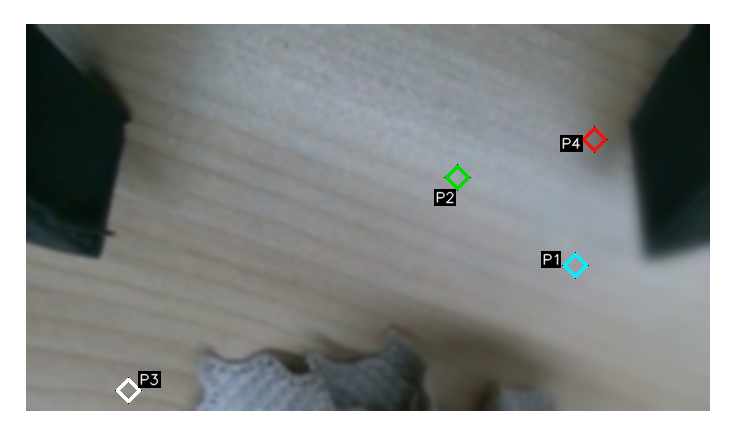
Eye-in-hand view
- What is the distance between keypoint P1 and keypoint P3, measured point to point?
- about 9.4cm
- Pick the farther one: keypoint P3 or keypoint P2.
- keypoint P3
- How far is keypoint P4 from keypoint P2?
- about 2.4cm
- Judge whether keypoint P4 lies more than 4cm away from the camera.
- yes
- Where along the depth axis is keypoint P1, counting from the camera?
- about 10.6cm
